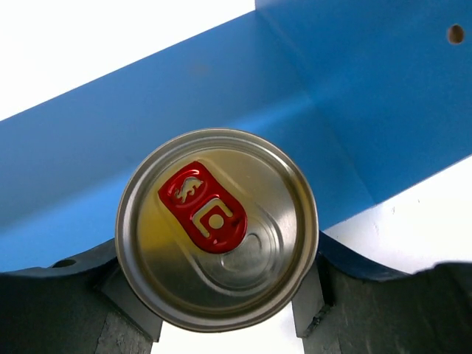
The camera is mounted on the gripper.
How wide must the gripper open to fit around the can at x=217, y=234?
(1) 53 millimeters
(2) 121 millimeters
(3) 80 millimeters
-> (1) 53 millimeters
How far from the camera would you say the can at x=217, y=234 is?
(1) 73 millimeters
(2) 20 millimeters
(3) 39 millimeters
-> (1) 73 millimeters
